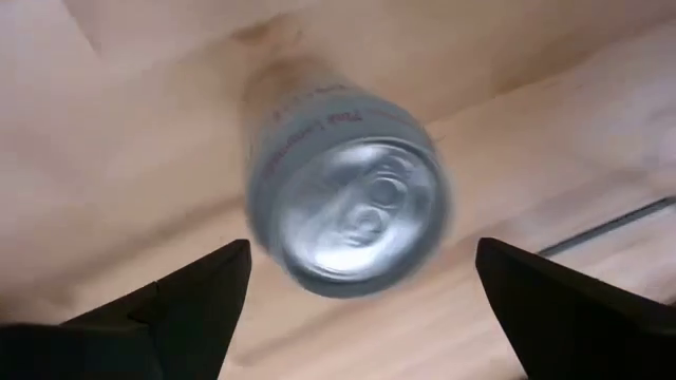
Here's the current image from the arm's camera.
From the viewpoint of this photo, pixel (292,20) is 179 mm away.
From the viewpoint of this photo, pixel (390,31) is 195 mm away.
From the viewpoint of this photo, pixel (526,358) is 84 mm away.
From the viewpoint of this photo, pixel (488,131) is 245 mm away.
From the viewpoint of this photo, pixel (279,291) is 263 mm away.
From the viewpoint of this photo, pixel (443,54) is 209 mm away.
